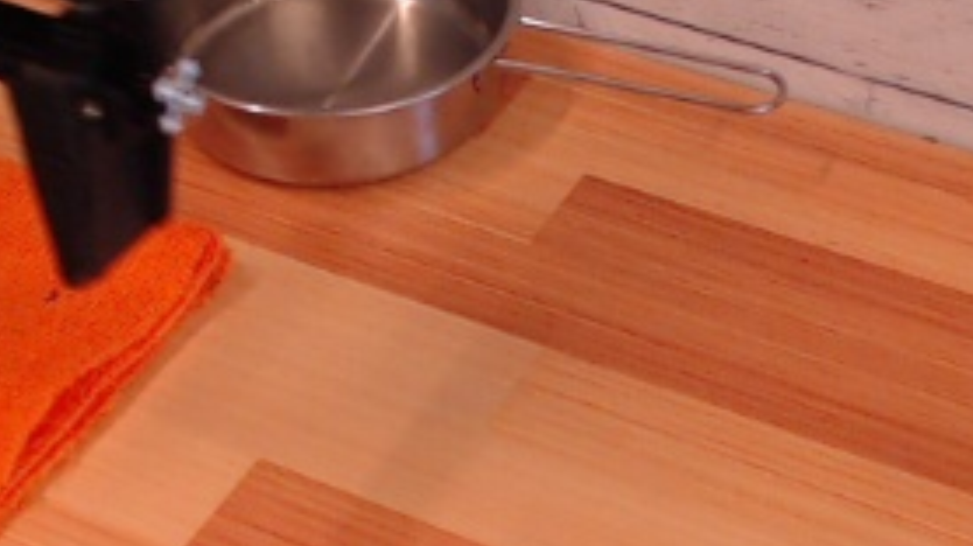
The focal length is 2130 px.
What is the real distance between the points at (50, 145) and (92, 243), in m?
0.023
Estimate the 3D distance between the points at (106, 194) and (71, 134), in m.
0.028
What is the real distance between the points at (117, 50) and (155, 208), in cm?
4.6
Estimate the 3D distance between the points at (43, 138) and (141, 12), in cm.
2.9
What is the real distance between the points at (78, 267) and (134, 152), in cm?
2.4
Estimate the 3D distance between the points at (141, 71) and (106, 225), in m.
0.041
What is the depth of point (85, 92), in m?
0.361
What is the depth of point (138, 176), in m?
0.396
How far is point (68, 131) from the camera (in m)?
0.362
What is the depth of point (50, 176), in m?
0.372
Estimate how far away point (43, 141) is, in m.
0.366
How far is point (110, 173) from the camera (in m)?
0.388
